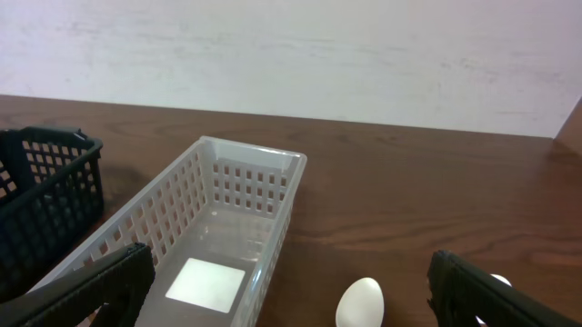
Operator: Tell me the along-axis distance from the gripper's tips to the dark basket at column 51, row 193. Report lengths in centimetres. Leave out the unit.
Robot: 16.0
Operator: Straight-line distance, gripper fingertips to the white perforated container at column 209, row 213? Report lengths in centimetres. Leave out the unit.
Robot: 27.8
Operator: Relative to where the hand is now, is the dark basket at column 51, row 193 left or right?
Robot: left
